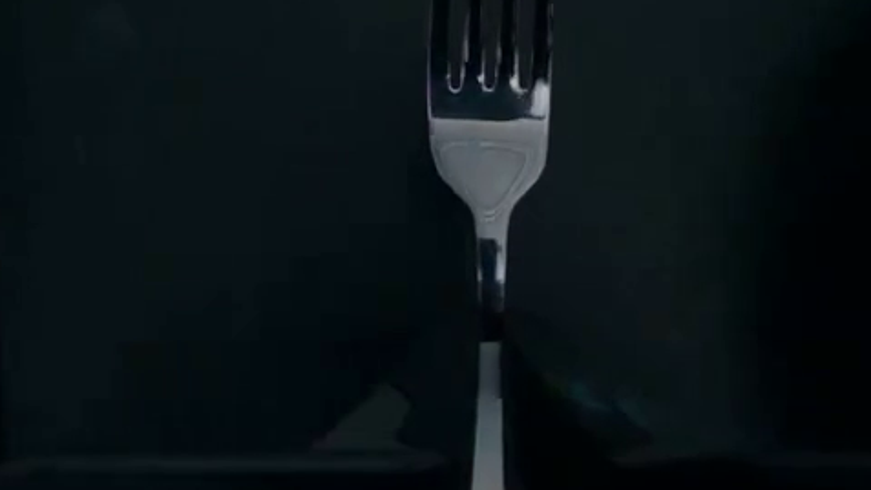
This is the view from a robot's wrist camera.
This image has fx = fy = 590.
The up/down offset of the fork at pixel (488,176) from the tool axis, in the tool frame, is 0.029 m up.
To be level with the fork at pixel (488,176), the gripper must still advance 0.006 m.
